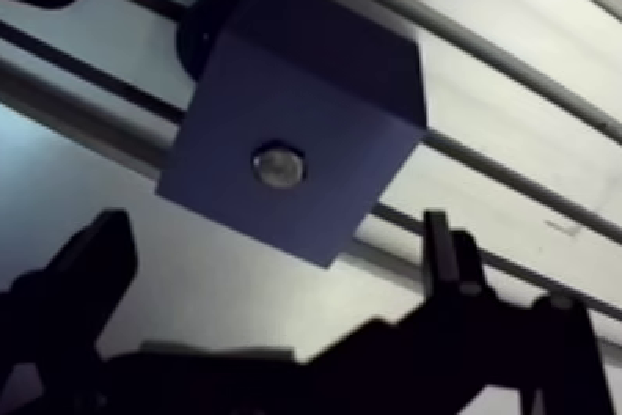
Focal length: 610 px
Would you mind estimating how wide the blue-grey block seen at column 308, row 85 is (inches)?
I'd estimate 3 inches.
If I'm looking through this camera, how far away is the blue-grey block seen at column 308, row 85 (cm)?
The camera is 19 centimeters from the blue-grey block seen at column 308, row 85.
